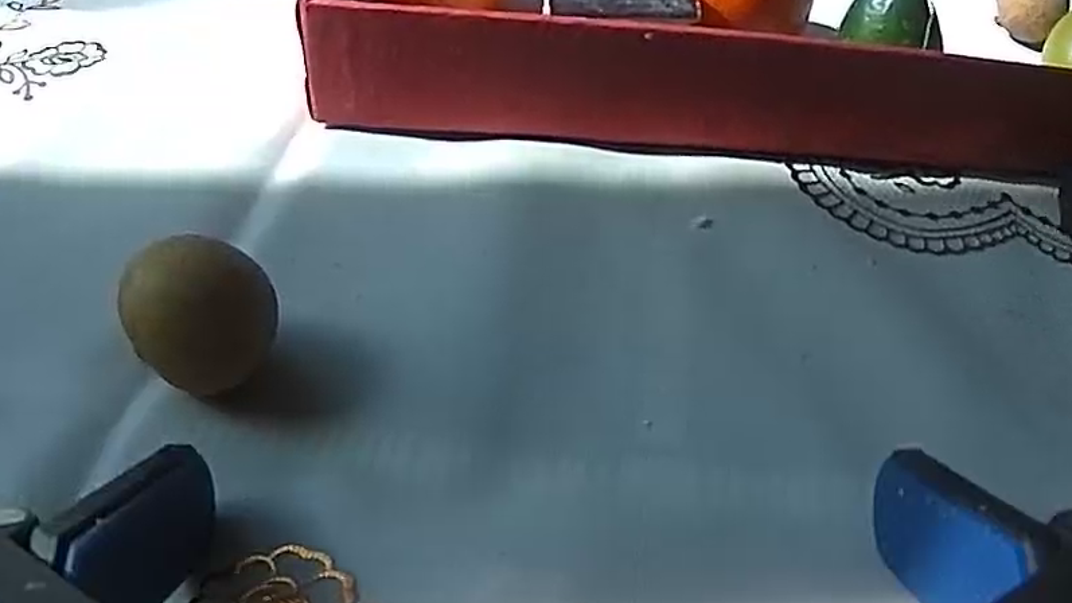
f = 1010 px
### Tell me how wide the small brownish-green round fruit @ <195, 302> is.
about 1.1 in

